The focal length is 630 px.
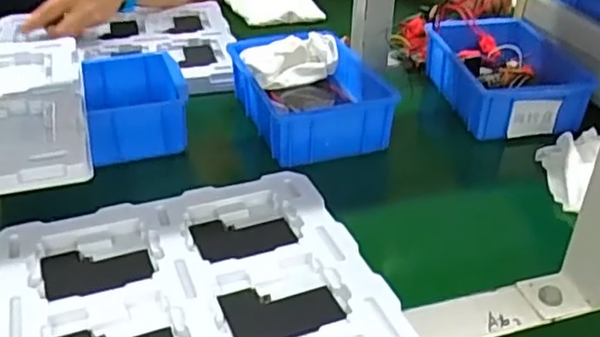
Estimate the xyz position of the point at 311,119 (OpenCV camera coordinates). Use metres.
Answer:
(0.011, -0.047, 0.606)

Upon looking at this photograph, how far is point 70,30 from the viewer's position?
81.3 centimetres

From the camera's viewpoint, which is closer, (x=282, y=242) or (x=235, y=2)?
(x=282, y=242)

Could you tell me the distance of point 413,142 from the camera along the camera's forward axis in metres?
0.833

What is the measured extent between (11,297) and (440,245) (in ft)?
1.691

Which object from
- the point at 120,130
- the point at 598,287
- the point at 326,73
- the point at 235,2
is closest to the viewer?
the point at 598,287

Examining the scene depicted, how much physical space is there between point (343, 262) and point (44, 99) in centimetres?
32.2

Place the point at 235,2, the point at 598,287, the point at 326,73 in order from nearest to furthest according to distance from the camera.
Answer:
the point at 598,287 → the point at 326,73 → the point at 235,2

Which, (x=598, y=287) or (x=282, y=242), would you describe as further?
(x=282, y=242)

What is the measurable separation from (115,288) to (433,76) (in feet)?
1.581

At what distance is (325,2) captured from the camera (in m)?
0.985

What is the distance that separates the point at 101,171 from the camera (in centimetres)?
63.4

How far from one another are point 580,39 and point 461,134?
0.582ft

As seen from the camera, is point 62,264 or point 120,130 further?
point 120,130

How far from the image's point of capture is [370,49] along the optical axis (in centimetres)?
81.1

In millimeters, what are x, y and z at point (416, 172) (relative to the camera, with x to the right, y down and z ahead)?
(150, 5, 813)

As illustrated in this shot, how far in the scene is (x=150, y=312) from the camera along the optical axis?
45.0 cm

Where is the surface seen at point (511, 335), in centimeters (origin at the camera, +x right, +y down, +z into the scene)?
(15.0, 11.9, 45.0)

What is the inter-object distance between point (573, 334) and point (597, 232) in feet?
0.247

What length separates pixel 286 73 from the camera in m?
0.731

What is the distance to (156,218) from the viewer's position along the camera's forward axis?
537mm

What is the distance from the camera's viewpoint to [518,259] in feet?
2.472

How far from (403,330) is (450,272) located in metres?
0.382
